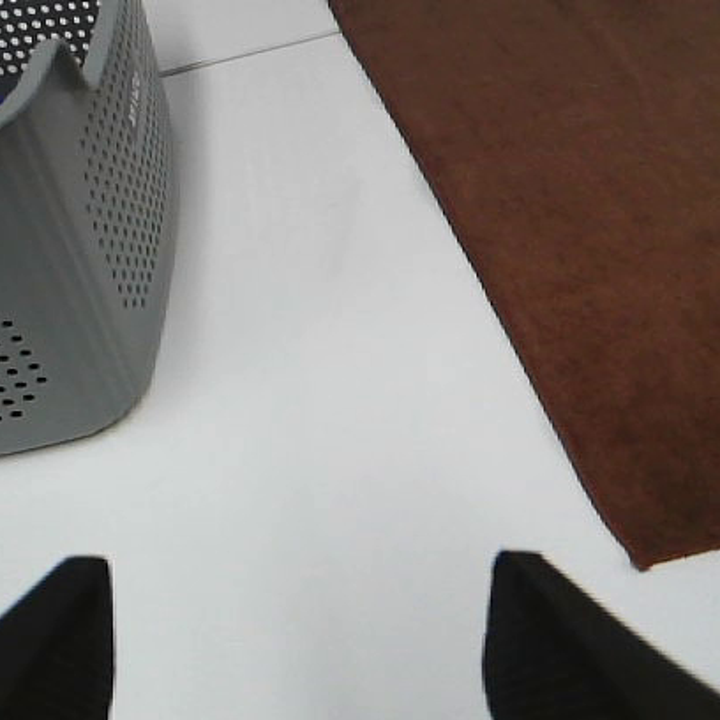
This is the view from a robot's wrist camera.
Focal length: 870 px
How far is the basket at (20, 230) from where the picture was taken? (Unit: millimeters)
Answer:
roughly 356 mm
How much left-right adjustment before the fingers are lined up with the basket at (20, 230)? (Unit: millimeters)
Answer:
left: 109 mm
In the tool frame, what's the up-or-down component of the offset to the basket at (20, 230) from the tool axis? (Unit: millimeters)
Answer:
up: 5 mm
